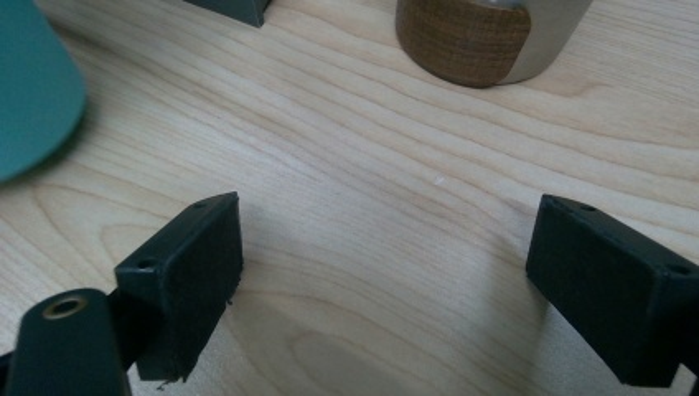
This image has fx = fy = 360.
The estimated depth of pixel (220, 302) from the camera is 78 millimeters.
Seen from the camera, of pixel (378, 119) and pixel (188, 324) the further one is pixel (378, 119).
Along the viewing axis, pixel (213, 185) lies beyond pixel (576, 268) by 40 millimeters.
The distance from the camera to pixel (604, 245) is 67 millimeters.
